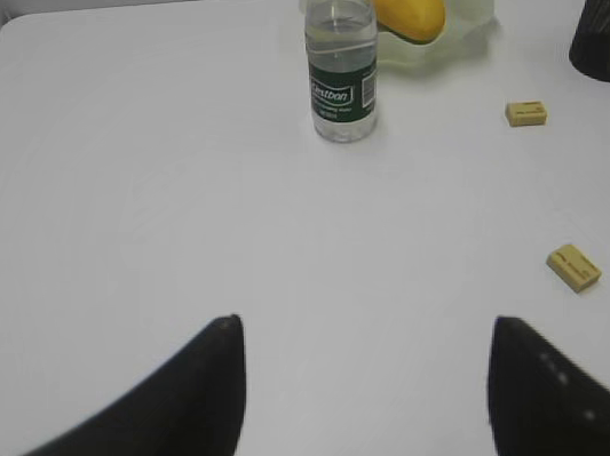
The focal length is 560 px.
What translation of the gripper, in its own frame, lands the fingertips on the bottle?
Answer:
Travel 1.3 cm to the left, 4.3 cm up and 35.6 cm forward.
Looking down from my wrist, is the small yellow rectangular eraser block at x=567, y=261 off to my left? Reply YES or NO.
Answer:
NO
Along the approach vector, what's the offset from the TCP to the small yellow rectangular eraser block at x=567, y=261?
Answer:
Something like 26.7 cm.
